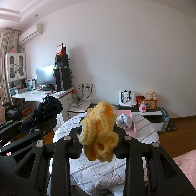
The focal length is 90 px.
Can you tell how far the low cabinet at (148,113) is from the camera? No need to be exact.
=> ~1.2 m
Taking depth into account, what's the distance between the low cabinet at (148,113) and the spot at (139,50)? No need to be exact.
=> ~1.0 m
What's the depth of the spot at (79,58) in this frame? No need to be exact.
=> ~1.5 m
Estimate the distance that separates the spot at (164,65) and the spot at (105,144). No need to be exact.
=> ~1.8 m
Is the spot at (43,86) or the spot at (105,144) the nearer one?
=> the spot at (105,144)
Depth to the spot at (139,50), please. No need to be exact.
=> ~1.3 m
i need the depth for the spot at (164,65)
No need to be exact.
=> ~1.2 m
